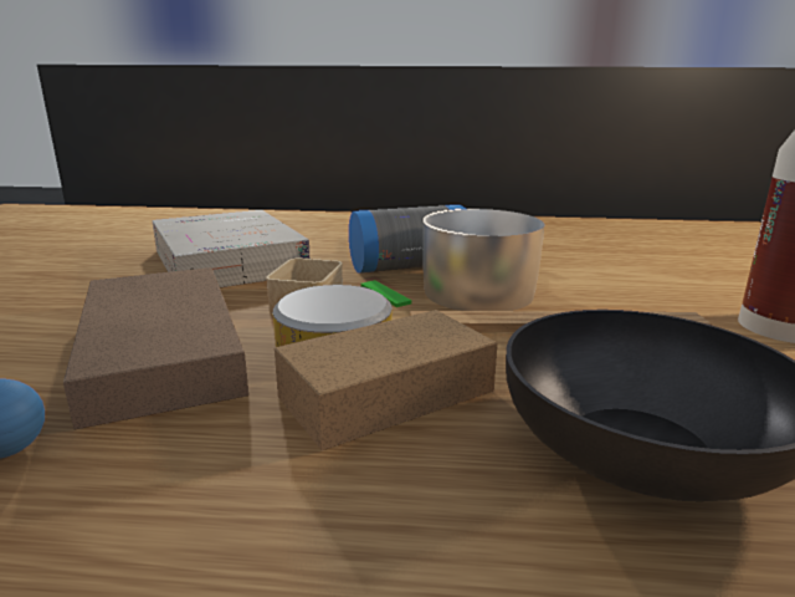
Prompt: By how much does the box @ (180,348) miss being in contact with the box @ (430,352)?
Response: 1.8 centimeters.

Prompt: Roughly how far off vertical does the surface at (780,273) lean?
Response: 0 degrees.

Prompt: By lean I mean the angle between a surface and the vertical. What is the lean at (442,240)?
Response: 0 degrees.

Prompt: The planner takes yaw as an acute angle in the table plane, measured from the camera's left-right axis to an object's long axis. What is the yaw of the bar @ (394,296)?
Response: 57 degrees.

